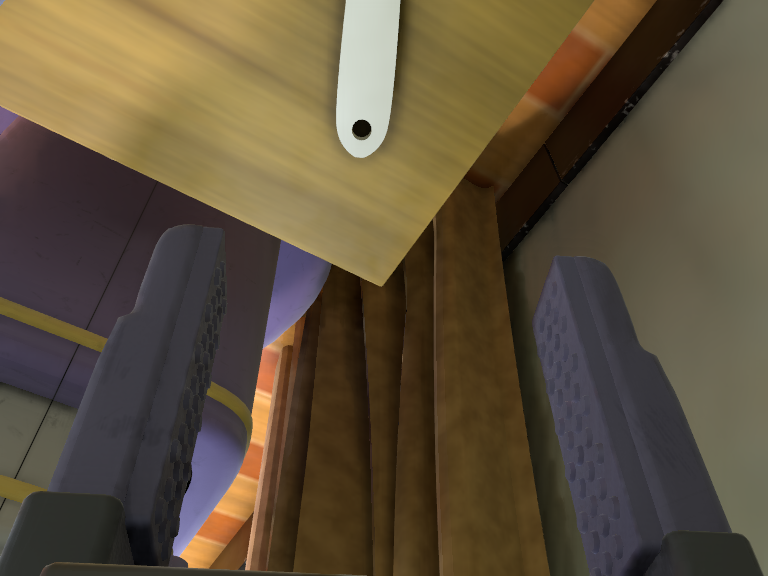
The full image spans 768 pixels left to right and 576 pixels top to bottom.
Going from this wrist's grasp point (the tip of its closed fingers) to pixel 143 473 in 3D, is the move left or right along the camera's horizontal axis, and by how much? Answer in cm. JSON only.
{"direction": "left", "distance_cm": 2.9}

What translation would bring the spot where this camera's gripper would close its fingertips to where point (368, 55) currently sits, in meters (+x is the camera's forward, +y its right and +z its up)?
(0.207, -0.008, 0.105)

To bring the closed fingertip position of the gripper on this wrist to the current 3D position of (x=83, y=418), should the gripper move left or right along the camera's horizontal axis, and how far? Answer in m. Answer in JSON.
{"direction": "left", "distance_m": 0.037}

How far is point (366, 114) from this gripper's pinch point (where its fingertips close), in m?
0.24

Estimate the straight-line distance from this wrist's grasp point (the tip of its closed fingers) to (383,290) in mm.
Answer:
760

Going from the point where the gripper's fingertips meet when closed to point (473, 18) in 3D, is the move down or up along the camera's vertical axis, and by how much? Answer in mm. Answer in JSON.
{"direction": "up", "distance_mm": 125}

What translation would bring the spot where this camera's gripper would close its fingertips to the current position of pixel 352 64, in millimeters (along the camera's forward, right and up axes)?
(210, -15, 102)

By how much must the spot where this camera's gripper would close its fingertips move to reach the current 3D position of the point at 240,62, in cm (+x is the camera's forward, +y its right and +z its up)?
(22.5, -7.0, 10.7)

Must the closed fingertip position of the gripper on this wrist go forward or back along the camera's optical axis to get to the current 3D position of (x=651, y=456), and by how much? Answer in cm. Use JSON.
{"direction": "back", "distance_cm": 3.6}

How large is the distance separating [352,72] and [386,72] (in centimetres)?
1.6

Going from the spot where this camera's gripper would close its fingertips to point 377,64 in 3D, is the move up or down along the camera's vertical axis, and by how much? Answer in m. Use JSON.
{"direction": "up", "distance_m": 0.102}

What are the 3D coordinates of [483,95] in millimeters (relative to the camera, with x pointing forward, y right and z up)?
(367, 50, 97)

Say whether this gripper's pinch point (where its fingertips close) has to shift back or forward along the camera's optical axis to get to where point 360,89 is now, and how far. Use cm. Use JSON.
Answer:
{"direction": "forward", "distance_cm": 21.9}

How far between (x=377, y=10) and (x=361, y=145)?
0.07 meters

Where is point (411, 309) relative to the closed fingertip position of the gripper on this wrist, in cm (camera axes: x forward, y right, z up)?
(69.5, 3.1, -2.6)

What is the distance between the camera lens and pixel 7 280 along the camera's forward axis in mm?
452

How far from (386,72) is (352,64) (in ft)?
0.05

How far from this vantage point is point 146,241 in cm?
55.0

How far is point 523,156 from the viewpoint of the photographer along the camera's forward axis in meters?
0.92

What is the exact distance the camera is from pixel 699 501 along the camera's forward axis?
0.297ft
